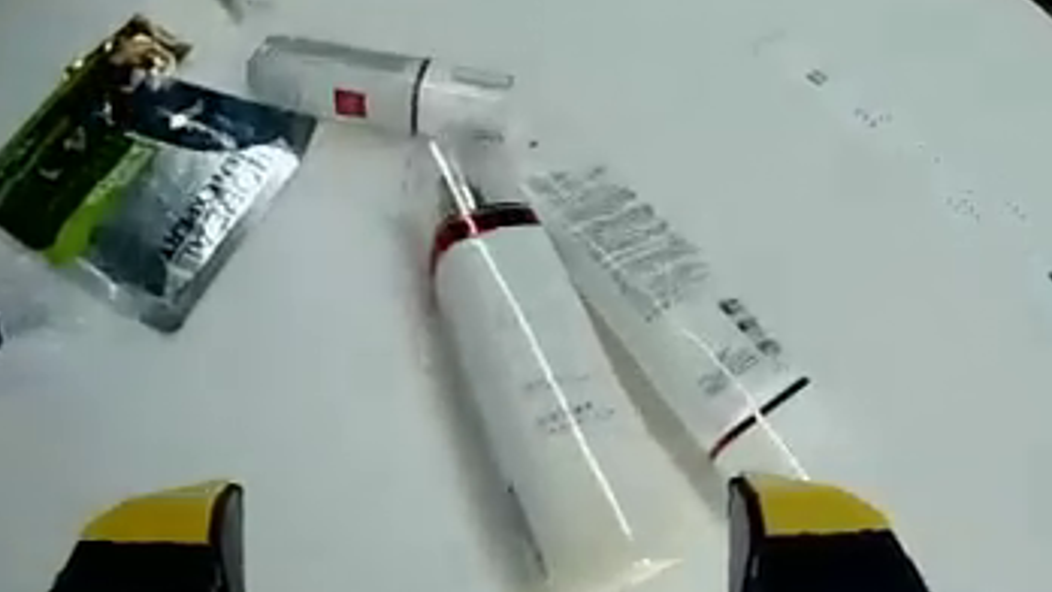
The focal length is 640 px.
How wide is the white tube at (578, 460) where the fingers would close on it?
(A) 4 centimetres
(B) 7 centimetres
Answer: A
